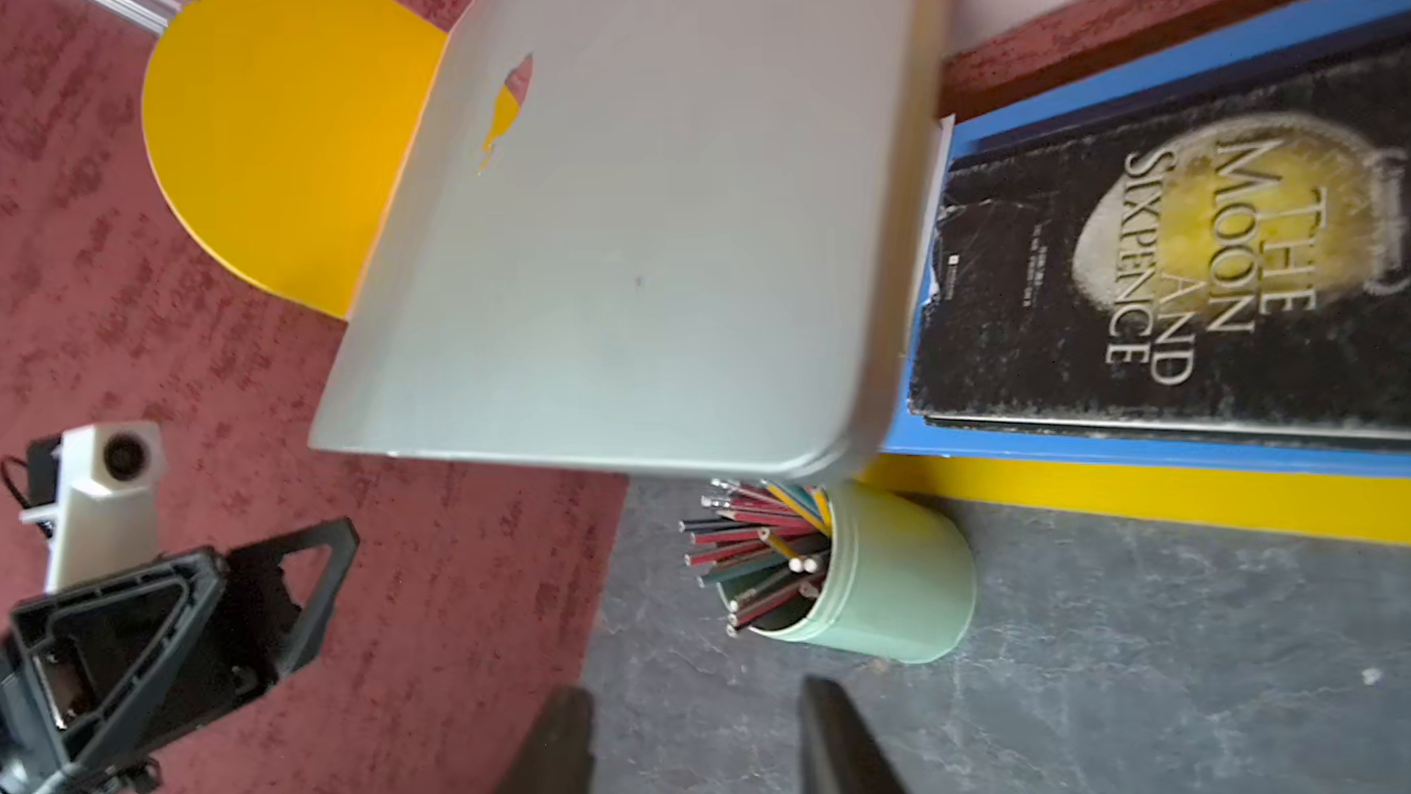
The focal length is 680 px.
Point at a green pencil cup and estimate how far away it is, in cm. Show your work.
Position in the image: (902, 586)
Endpoints: (850, 650), (913, 503)
Apparent span = sqrt((913 - 850)^2 + (650 - 503)^2) = 160 px
True span ≈ 10.0 cm
Depth = focal length * true span / apparent span = 680 * 10.0 / 160 = 42.5 cm
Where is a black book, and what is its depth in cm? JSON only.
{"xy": [1244, 263], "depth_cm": 27.2}
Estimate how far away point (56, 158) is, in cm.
59.0
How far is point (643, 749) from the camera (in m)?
0.675
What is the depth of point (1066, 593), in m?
0.432
